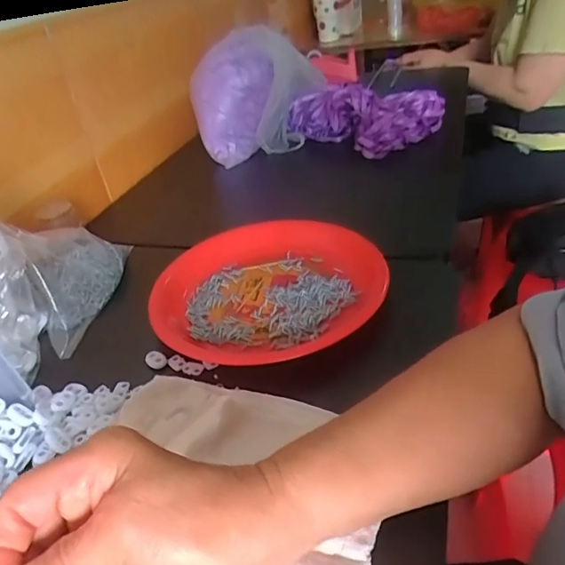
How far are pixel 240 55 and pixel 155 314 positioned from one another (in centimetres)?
47.3

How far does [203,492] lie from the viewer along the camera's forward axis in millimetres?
220

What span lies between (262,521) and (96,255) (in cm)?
41.1

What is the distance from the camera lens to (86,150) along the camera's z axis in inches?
27.21

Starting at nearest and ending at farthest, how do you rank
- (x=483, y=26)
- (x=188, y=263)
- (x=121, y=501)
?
(x=121, y=501) < (x=188, y=263) < (x=483, y=26)

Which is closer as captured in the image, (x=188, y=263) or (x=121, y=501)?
(x=121, y=501)

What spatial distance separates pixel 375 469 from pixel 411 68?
1096 mm

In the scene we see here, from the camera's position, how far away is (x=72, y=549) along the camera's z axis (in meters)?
0.20

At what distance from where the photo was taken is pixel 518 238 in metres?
0.98

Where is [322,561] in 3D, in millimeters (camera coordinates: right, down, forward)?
(22, 156, 280)

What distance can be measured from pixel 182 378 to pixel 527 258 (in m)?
0.84

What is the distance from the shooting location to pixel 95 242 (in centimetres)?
56.6

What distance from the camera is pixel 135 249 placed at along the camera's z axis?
0.62 m

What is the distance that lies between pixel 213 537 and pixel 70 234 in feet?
1.40

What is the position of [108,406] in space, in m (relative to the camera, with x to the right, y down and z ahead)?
(-0.142, 0.101, 0.408)

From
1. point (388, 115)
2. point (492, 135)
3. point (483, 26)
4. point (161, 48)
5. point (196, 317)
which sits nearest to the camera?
point (196, 317)

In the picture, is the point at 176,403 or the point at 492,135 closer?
the point at 176,403

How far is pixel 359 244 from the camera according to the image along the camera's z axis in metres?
0.51

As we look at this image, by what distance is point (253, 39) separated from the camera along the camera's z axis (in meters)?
0.71

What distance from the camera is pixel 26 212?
0.59 m

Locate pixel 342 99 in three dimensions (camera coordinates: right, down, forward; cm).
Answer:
(9.8, -30.0, 81.5)

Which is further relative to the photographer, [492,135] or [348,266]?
[492,135]

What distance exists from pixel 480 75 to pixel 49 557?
1200 mm
